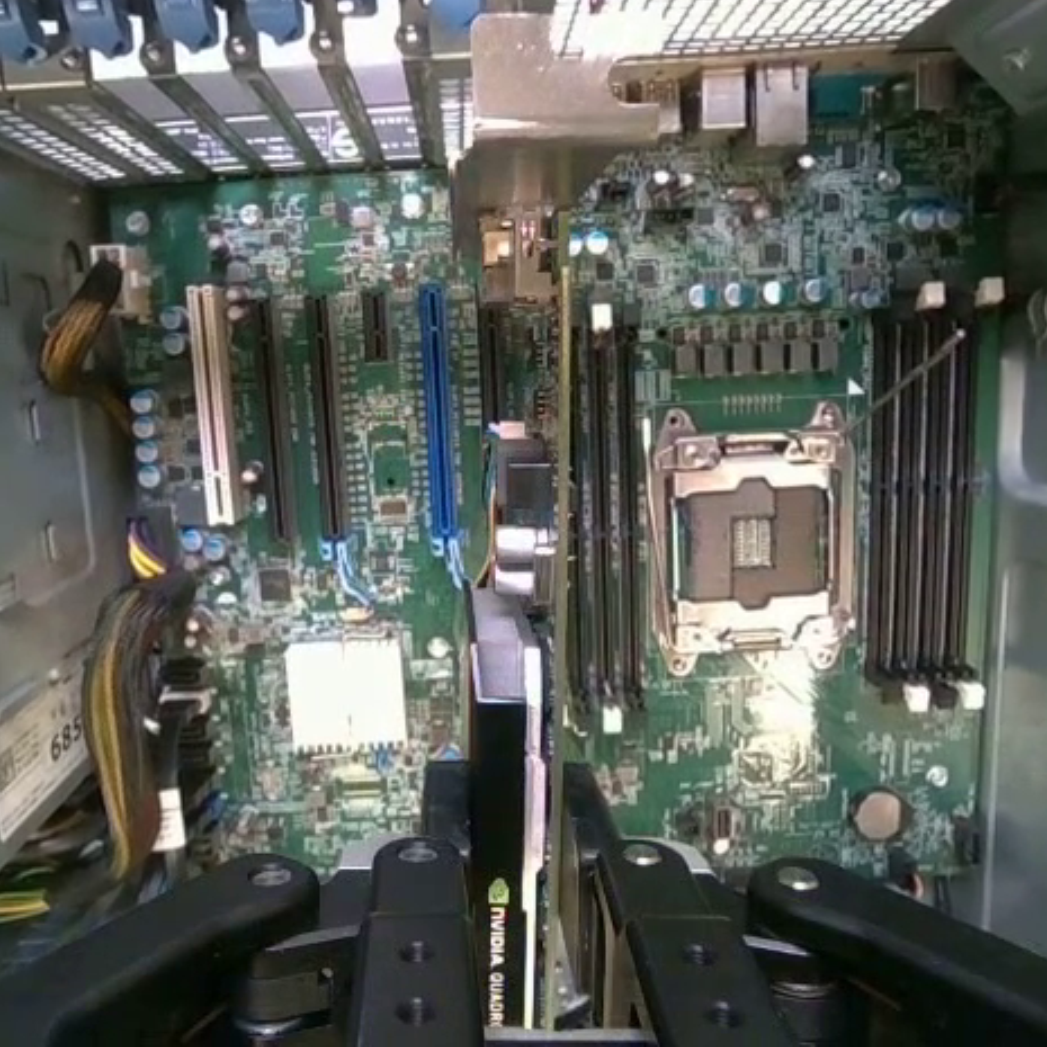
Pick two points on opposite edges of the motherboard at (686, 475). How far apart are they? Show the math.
Real size ≈ 31.6 cm
Endpoints: (136, 475), (989, 475)
Apparent size = 989 − 136 = 853 px
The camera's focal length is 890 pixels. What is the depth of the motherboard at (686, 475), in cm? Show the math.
Depth = focal length × real size ÷ apparent size = 890 × 31.6 ÷ 853 = 33.0 cm
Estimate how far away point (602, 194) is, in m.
0.312
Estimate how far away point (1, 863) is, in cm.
25.0
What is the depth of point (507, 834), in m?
0.133
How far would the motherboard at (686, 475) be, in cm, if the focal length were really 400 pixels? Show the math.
Depth = focal length × real size ÷ apparent size = 400 × 31.6 ÷ 853 = 14.8 cm
